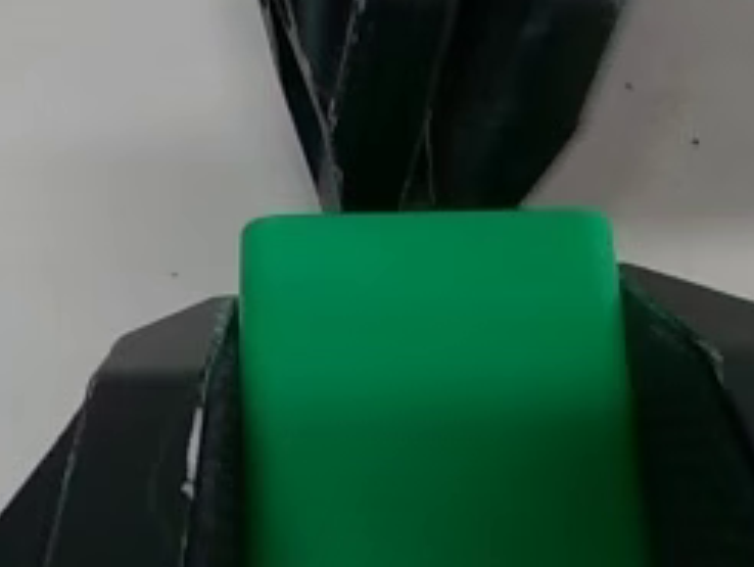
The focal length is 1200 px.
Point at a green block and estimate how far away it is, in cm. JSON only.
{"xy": [436, 409], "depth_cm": 8.2}
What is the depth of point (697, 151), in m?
0.118
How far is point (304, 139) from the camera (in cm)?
10.2
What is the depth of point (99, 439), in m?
0.071
